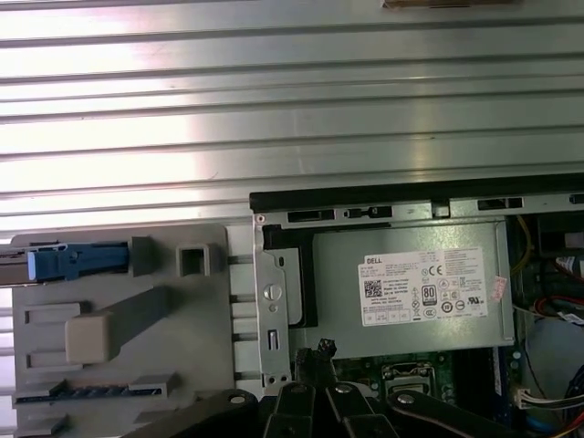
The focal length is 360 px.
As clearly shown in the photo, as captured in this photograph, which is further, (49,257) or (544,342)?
(544,342)

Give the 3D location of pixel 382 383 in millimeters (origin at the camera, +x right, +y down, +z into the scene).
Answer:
(89, 157, 351)

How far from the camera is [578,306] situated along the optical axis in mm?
306

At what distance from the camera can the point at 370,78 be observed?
380mm

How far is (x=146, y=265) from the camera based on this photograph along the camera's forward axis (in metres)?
0.351

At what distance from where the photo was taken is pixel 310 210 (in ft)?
0.679

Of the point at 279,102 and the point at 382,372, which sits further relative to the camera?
the point at 279,102

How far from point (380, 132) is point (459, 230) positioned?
0.190m

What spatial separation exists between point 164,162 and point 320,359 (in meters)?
0.289

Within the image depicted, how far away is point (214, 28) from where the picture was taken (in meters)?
0.376

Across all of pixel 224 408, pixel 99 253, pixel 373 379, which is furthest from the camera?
pixel 373 379

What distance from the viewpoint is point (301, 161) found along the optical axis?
37.6cm

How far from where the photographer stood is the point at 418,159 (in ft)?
1.243

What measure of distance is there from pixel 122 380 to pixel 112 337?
162 millimetres

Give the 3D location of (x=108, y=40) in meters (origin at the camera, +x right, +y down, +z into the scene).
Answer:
(-0.193, -0.191, 0.374)

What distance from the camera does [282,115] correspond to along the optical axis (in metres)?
0.376

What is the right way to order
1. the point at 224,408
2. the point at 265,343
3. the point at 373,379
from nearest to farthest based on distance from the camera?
the point at 224,408
the point at 265,343
the point at 373,379

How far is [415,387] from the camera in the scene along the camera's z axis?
13.79 inches

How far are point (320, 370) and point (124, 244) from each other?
9.94 inches

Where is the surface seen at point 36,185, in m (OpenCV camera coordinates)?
(-0.265, -0.039, 0.369)

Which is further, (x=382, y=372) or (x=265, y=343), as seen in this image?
(x=382, y=372)

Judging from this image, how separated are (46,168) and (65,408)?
243 mm

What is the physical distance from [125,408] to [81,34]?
0.386 metres
